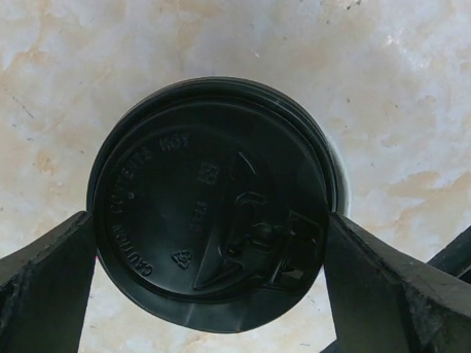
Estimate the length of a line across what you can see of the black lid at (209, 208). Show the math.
Real span ≈ 8.8 cm
Endpoints: (175, 322), (248, 82)
Span in pixels = √((248 - 175)² + (322 - 82)²) = 251 px
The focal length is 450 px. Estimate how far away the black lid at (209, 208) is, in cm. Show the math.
Distance from the camera = focal length · real span / span in pixels = 450 · 8.8 / 251 = 15.8 cm
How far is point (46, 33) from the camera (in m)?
0.240
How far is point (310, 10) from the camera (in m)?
0.233
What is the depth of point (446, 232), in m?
0.262
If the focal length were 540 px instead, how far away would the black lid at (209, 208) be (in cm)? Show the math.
Distance from the camera = focal length · real span / span in pixels = 540 · 8.8 / 251 = 18.9 cm
